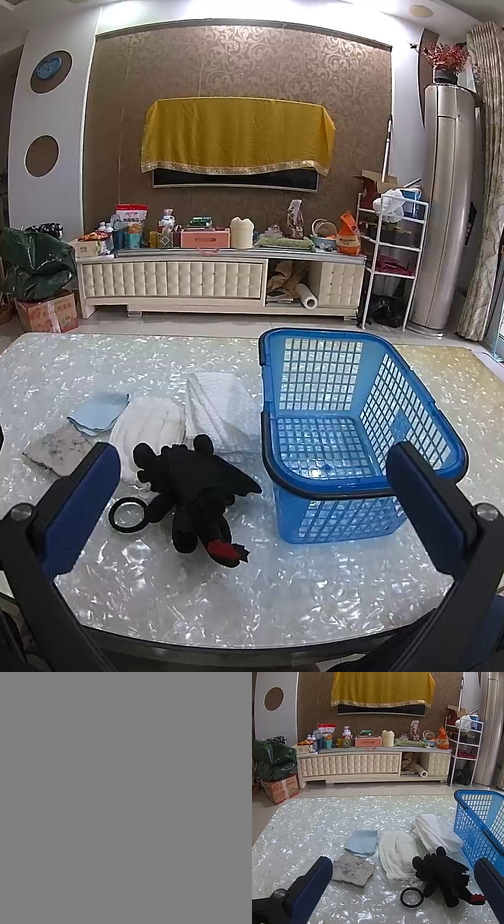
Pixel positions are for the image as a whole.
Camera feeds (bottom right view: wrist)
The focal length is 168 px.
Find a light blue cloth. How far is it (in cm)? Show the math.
Pixel: (363, 842)
Edge pixels: (345, 843), (376, 843)
Apparent size = 376 - 345 = 31 px
Real size ≈ 8.0 cm
Distance from the camera = focal length × real size / apparent size = 168 × 8.0 / 31 = 43.4 cm
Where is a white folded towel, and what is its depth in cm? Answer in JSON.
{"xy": [435, 834], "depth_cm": 39.0}
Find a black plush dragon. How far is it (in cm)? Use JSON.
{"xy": [441, 875], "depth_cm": 28.9}
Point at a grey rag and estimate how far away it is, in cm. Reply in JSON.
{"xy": [351, 869], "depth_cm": 33.8}
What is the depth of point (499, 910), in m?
0.066
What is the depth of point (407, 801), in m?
0.635
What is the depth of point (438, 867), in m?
0.297
